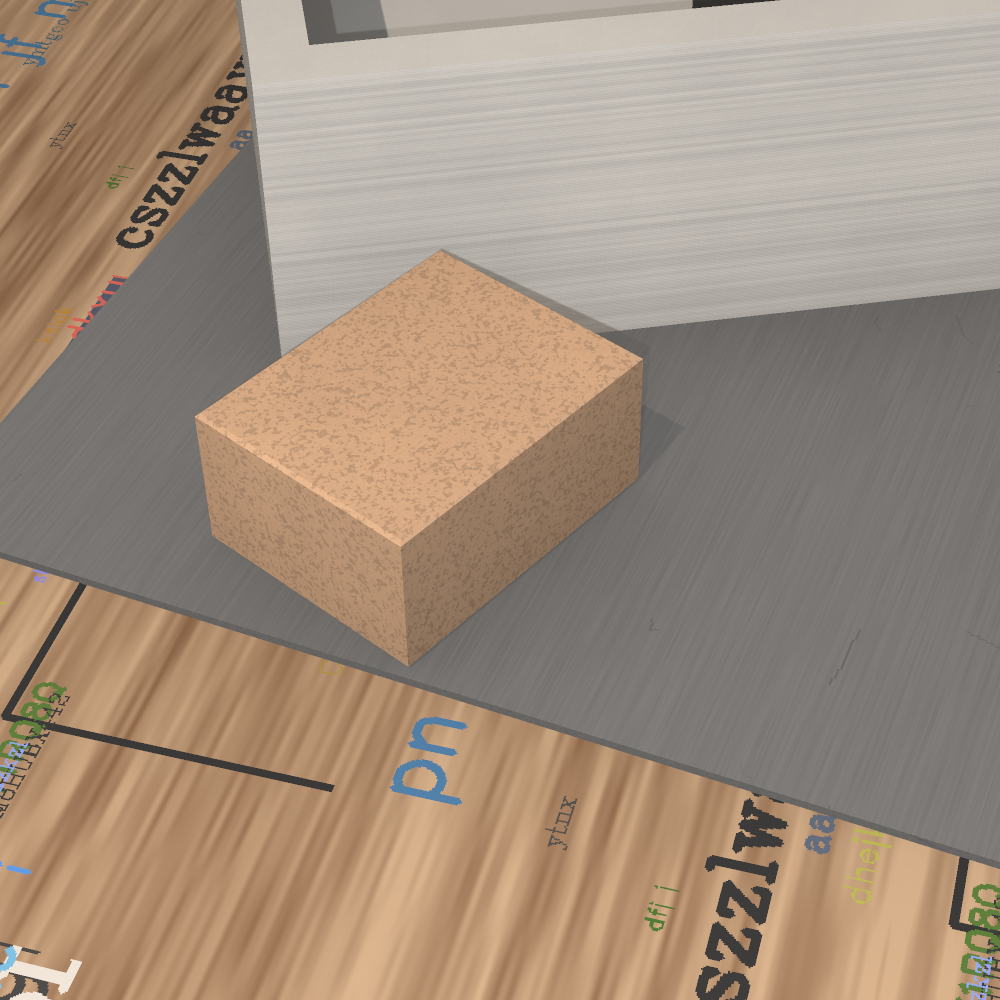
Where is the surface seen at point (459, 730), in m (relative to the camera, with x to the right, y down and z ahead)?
(-0.008, 0.044, 0.415)

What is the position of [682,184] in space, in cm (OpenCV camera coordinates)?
(4.0, -6.9, 47.3)

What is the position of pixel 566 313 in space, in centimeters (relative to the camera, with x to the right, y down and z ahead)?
(1.5, -4.2, 49.3)

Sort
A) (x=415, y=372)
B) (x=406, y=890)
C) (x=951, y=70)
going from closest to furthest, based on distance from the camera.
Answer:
(x=406, y=890) < (x=415, y=372) < (x=951, y=70)

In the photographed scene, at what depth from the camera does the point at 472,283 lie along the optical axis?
1.497ft

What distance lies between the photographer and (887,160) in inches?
18.80

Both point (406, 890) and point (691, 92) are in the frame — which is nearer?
point (406, 890)

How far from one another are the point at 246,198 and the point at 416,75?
10.6 centimetres

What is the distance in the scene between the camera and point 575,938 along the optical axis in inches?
14.96

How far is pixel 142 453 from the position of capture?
471 millimetres

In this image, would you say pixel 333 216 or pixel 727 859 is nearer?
pixel 727 859

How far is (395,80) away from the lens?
0.444m

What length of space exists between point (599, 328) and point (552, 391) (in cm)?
7.0

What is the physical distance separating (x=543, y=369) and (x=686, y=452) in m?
0.048

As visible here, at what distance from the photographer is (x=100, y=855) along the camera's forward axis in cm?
39.5

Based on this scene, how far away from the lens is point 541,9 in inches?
23.47

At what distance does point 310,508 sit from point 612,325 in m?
0.111

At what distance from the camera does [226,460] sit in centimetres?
42.9

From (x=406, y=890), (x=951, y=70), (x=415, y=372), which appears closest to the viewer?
(x=406, y=890)

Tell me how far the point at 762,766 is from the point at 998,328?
14.4 cm

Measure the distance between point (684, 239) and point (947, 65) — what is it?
0.068 metres

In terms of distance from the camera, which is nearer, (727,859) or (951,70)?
(727,859)

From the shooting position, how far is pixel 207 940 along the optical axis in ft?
1.249
